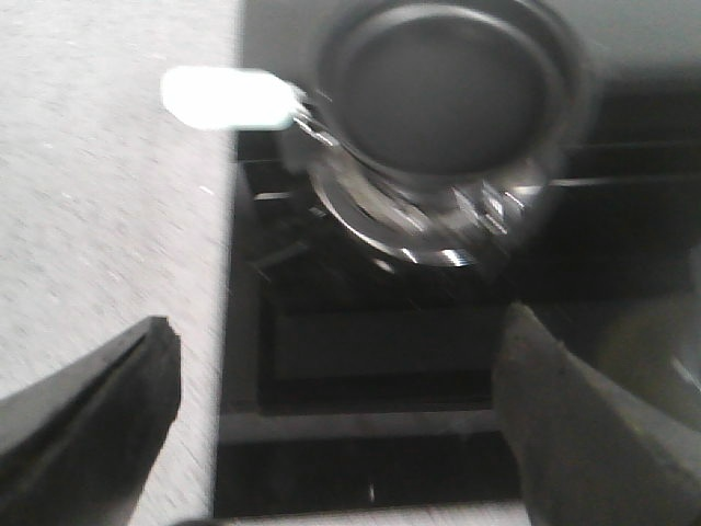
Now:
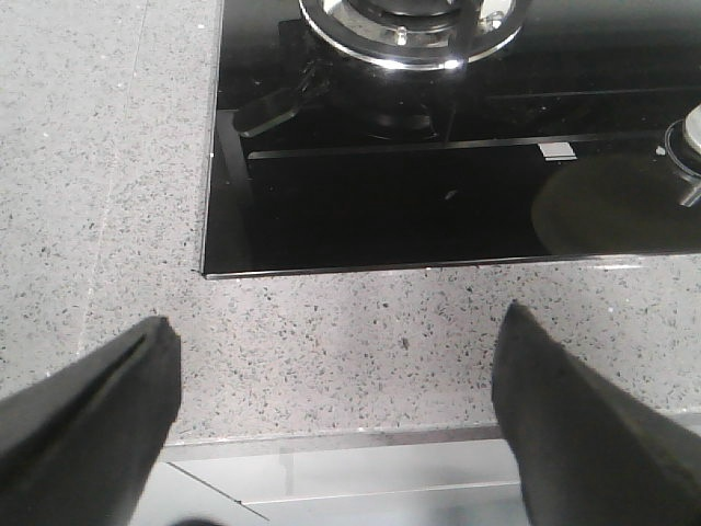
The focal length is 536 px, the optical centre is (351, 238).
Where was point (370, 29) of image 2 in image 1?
[378, 206]
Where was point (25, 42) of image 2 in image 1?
[21, 208]
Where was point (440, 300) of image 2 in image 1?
out of view
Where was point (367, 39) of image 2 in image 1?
[374, 221]
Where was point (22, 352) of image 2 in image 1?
out of view
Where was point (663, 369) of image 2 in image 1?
out of view
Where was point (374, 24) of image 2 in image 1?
[381, 200]
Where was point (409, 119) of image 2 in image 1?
[416, 316]
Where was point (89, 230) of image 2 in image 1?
hidden
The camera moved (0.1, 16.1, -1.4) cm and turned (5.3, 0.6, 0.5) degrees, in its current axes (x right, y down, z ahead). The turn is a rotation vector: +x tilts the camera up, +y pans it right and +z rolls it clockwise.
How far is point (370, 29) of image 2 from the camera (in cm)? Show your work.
In image 1: (378, 206)
Lens distortion: small
Without the rotation = (378, 206) rotated by (-5.3, -0.6, -0.5) degrees = (372, 255)
Parallax in y = 255 - 29 = 226 px
Pixels from centre = 255 - 238 = 17 px
Depth = (focal length * move down - pixels from centre * move ahead) / parallax = (536 * 16.1 - 17 * (-1.4)) / 226 = (8629.6 - (-23.8)) / 226 = 8653.4 / 226 = 38.3 cm
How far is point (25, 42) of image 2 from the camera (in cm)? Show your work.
In image 1: (21, 208)
Lens distortion: small
Without the rotation = (21, 208) rotated by (-5.3, -0.6, -0.5) degrees = (13, 261)
Parallax in y = 261 - 42 = 219 px
Pixels from centre = 261 - 238 = 23 px
Depth = (focal length * move down - pixels from centre * move ahead) / parallax = (536 * 16.1 - 23 * (-1.4)) / 219 = (8629.6 - (-32.2)) / 219 = 8661.8 / 219 = 39.6 cm
